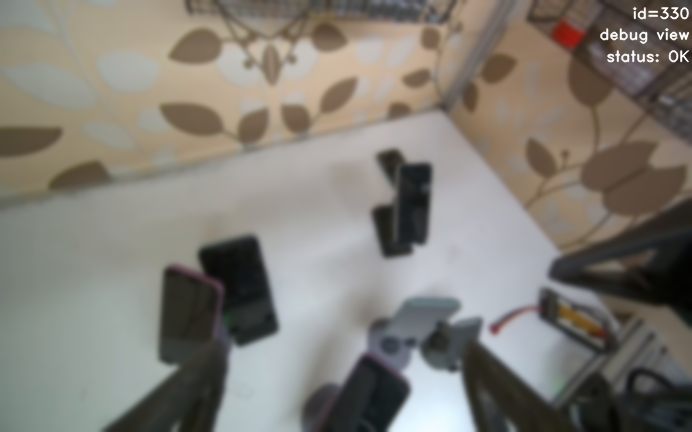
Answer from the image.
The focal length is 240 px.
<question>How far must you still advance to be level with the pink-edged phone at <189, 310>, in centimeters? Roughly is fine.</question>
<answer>15 centimetres</answer>
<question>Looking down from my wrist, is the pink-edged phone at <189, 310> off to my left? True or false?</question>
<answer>true</answer>
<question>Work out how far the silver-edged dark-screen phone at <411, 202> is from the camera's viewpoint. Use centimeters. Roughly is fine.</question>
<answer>45 centimetres</answer>
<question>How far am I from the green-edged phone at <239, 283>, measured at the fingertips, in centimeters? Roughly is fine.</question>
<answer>28 centimetres</answer>
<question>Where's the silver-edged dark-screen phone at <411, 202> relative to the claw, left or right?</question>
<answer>right</answer>
